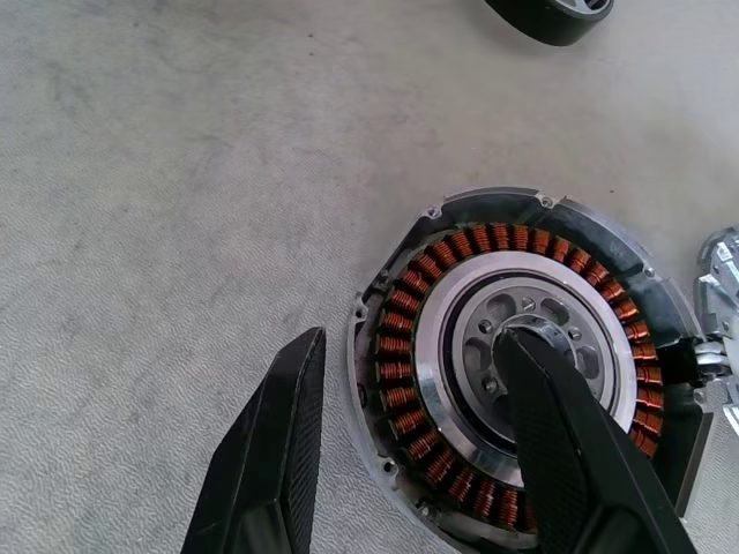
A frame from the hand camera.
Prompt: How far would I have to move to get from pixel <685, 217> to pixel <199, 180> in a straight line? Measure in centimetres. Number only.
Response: 17.0

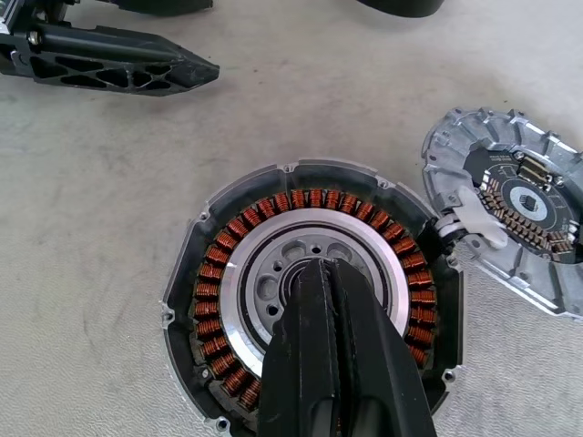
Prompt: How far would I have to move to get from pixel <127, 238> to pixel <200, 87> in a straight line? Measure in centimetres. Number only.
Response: 8.5

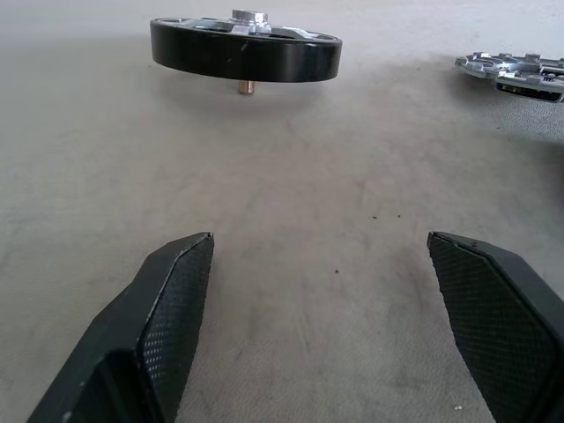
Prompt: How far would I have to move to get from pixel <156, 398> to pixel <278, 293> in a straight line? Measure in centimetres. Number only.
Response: 4.2

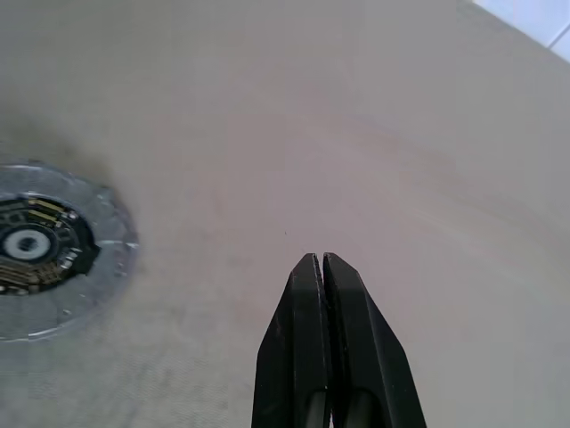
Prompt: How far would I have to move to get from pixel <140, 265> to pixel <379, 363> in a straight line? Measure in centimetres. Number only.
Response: 14.2

